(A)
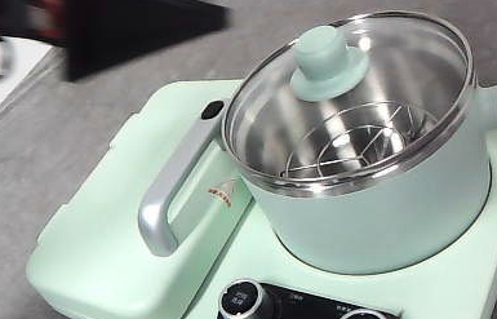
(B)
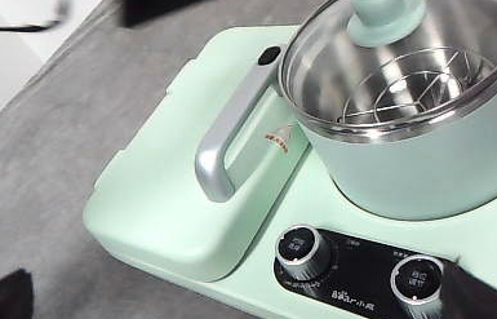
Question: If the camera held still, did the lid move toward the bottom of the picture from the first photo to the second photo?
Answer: no

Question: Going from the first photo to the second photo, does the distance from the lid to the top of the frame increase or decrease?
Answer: decrease

